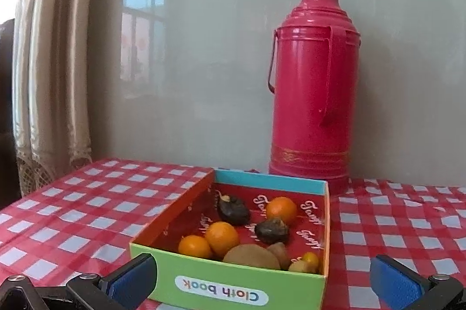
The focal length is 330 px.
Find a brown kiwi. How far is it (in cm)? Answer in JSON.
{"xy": [251, 255], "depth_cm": 28.0}
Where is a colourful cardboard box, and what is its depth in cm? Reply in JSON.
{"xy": [215, 287], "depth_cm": 24.5}
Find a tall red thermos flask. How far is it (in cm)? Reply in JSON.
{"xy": [316, 43], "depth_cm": 46.5}
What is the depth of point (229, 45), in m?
0.638
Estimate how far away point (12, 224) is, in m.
0.355
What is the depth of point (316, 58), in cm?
47.1
